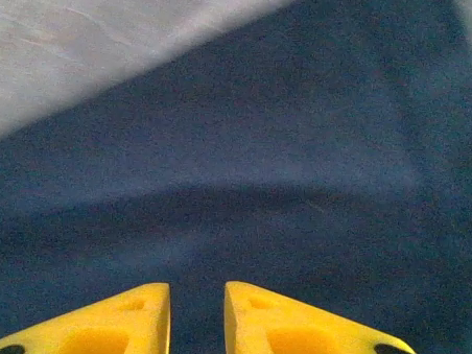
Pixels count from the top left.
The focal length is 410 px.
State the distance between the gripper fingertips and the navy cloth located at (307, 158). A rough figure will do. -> 6 centimeters
